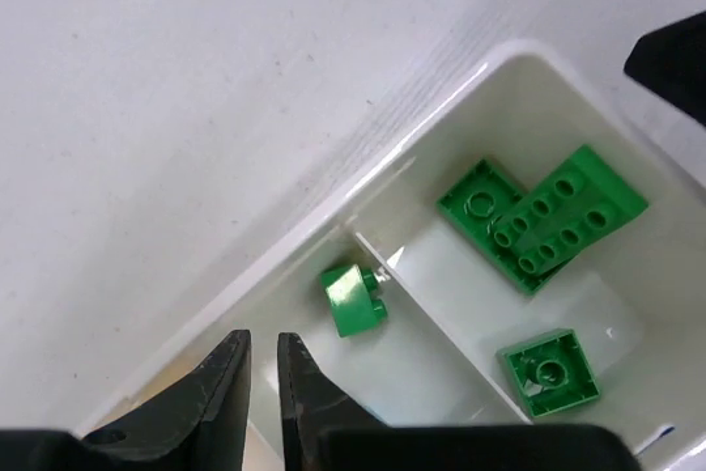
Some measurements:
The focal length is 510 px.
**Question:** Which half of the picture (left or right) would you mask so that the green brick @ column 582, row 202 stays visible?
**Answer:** left

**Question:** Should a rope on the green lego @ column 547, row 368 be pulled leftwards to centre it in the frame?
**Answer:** yes

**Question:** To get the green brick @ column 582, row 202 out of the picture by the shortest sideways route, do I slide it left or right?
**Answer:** right

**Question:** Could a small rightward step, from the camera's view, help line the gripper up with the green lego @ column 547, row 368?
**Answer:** yes

